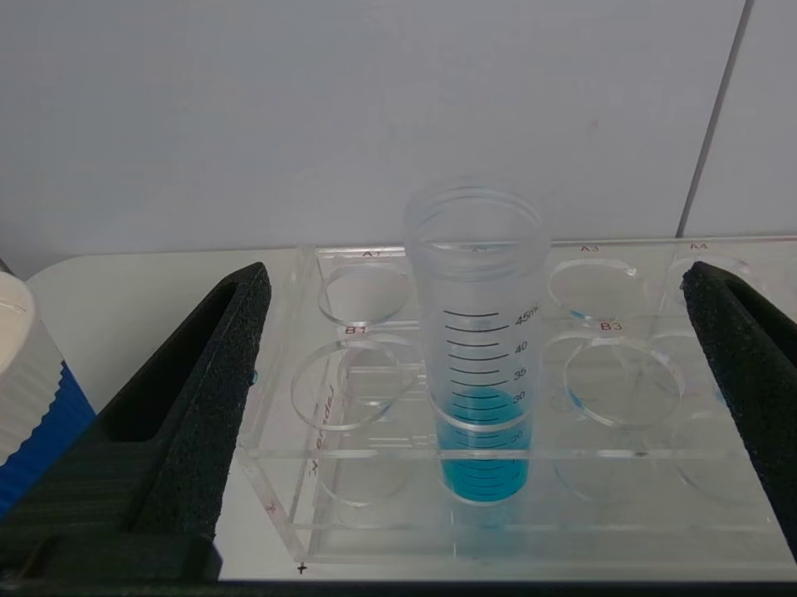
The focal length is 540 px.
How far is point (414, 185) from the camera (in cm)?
28.0
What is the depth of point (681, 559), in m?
0.183
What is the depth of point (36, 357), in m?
0.139
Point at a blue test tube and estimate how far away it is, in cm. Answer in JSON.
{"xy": [479, 349], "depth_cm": 11.5}
